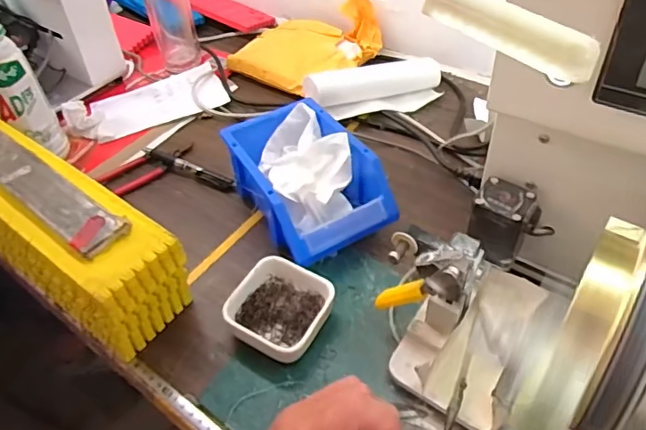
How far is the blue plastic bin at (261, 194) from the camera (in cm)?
56.7
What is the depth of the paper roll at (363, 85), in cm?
71.6
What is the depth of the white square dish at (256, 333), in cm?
47.3
